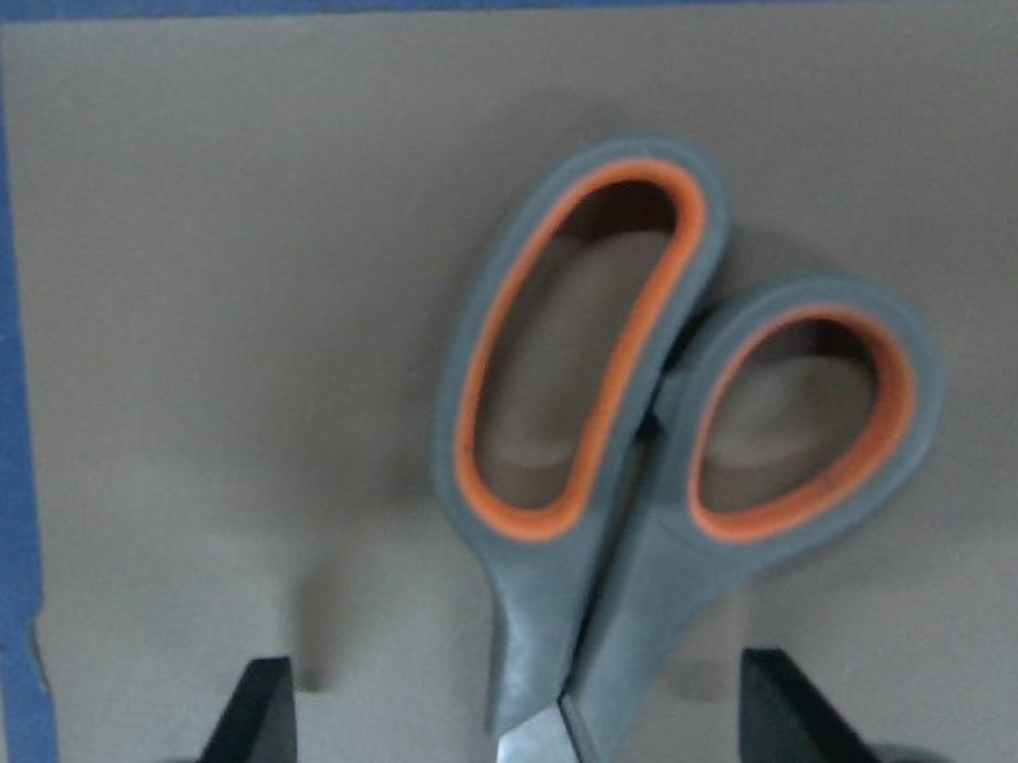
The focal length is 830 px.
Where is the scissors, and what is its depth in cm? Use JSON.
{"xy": [592, 617], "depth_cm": 14.5}
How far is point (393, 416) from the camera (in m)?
0.147
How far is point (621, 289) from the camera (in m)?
0.143
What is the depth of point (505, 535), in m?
0.140
